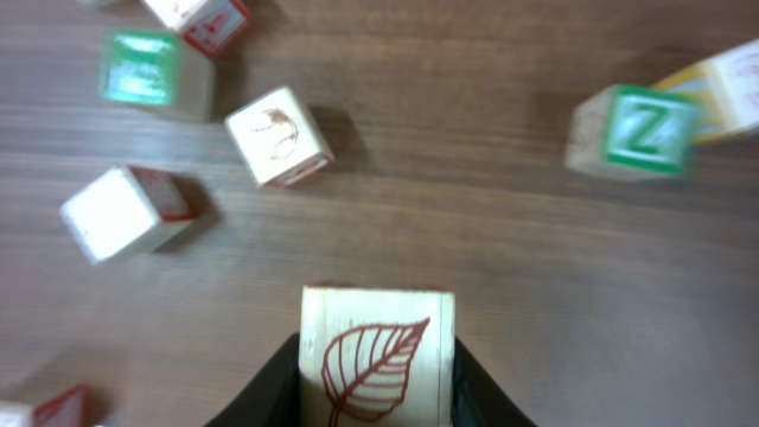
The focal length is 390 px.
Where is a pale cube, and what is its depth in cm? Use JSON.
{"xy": [273, 128], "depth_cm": 15.5}
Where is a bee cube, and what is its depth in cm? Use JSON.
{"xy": [633, 123], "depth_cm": 14.5}
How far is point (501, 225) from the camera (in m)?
0.179
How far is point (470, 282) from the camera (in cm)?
18.0
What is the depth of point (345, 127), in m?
0.184
